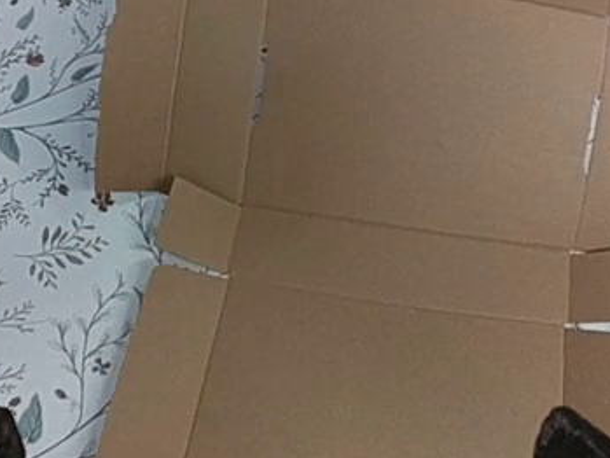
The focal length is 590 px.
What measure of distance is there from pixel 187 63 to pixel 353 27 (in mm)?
125

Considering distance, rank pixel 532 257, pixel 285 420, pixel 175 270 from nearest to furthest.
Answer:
pixel 285 420 < pixel 175 270 < pixel 532 257

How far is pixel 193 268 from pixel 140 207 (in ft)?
0.200

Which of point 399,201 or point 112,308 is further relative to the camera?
point 399,201

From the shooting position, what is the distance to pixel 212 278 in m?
0.421

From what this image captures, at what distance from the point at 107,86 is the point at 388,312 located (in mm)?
253

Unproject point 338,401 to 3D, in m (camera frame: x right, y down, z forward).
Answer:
(0.023, 0.117, 0.394)

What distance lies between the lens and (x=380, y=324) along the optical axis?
0.424 m

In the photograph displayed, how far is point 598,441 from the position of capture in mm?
82

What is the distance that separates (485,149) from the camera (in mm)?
422

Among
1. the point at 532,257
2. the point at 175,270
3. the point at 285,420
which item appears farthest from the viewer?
the point at 532,257

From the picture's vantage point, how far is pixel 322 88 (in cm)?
42.2

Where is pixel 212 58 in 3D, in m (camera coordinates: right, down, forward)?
(-0.068, -0.124, 0.420)

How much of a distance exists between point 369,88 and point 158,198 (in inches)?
6.97

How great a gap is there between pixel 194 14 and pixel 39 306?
237 millimetres

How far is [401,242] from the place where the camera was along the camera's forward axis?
17.55 inches

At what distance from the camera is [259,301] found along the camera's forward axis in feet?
1.379

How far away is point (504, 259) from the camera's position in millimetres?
442

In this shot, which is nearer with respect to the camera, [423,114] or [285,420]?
[285,420]

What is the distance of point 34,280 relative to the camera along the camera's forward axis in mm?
385

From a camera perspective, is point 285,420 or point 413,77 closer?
point 285,420

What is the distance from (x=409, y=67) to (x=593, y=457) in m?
0.363

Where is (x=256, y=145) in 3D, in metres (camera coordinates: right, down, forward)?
(-0.036, -0.062, 0.439)
